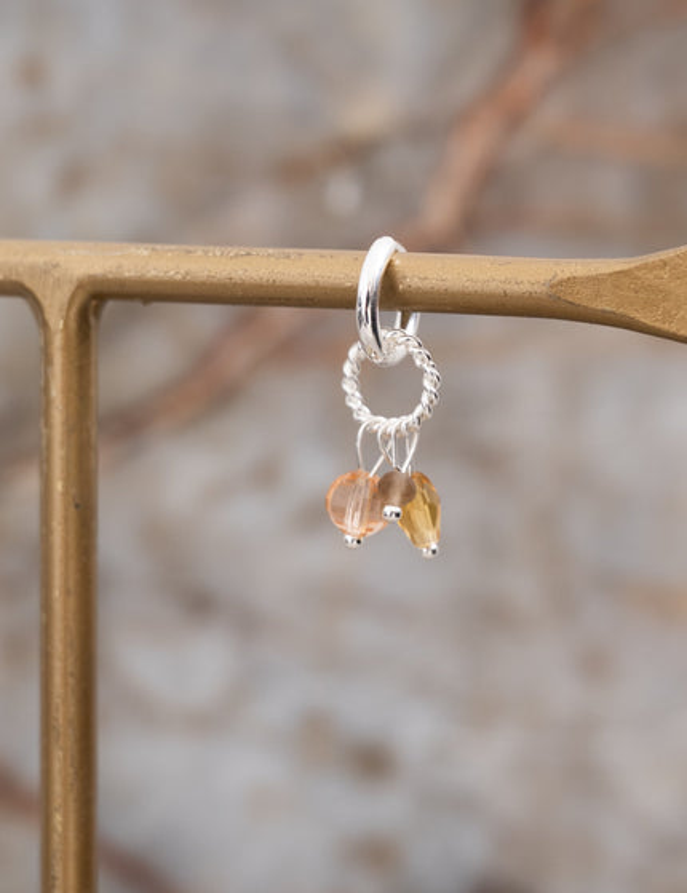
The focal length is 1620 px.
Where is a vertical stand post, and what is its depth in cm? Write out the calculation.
Location: (71, 595)
Opposite edges: (71, 293), (71, 892)
Apparent span = 892 - 293 = 599 px
Physical span: about 5.8 cm
Distance from the camera = focal length * physical span / apparent span = 1620 * 5.8 / 599 = 15.7 cm
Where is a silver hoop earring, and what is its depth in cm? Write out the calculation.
Location: (393, 435)
Opposite edges: (384, 237), (425, 556)
Apparent span = sqrt((425 - 384)^2 + (556 - 237)^2) = 322 px
Physical span: about 3.3 cm
Distance from the camera = focal length * physical span / apparent span = 1620 * 3.3 / 322 = 16.6 cm
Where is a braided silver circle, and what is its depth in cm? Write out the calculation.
Location: (427, 387)
Opposite edges: (382, 436), (403, 329)
Apparent span = sqrt((403 - 382)^2 + (436 - 329)^2) = 109 px
Physical span: about 1.1 cm
Distance from the camera = focal length * physical span / apparent span = 1620 * 1.1 / 109 = 16.3 cm
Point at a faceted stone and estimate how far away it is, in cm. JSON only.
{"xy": [422, 515], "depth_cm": 16.5}
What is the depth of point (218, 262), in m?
0.151
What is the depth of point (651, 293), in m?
0.144
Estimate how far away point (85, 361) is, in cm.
15.7
